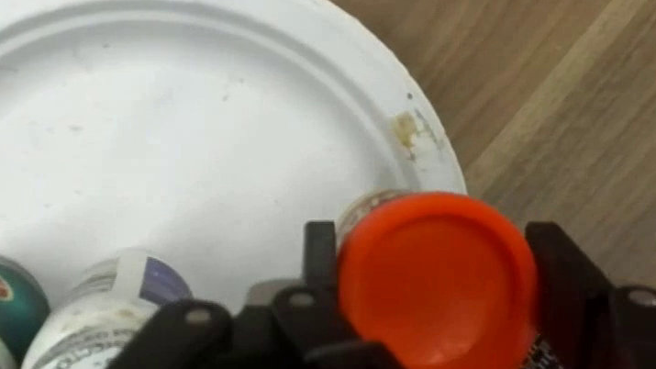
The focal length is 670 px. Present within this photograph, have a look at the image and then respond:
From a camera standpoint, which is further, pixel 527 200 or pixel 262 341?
pixel 527 200

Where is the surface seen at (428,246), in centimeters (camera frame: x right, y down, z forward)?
(2.3, 1.4, 15.5)

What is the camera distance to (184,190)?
0.23 metres

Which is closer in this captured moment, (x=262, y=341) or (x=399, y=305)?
(x=262, y=341)

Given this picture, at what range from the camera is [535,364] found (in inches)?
8.76

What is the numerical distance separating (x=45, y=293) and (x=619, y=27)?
0.22 meters

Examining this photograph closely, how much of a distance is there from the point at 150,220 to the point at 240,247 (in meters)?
0.03

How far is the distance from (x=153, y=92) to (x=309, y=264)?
108mm

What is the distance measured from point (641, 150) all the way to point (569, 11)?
60 millimetres

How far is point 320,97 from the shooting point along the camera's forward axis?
8.80 inches

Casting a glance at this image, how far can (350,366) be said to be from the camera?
0.10m

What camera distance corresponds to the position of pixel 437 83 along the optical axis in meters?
0.24

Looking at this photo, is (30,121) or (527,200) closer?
(30,121)

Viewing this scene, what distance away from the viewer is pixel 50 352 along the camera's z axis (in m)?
0.16

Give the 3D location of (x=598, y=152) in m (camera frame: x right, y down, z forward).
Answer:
(0.101, -0.012, 0.253)

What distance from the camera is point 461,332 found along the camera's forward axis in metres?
0.16

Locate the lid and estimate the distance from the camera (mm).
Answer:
[437,296], 157 mm

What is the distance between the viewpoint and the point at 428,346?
0.519 feet
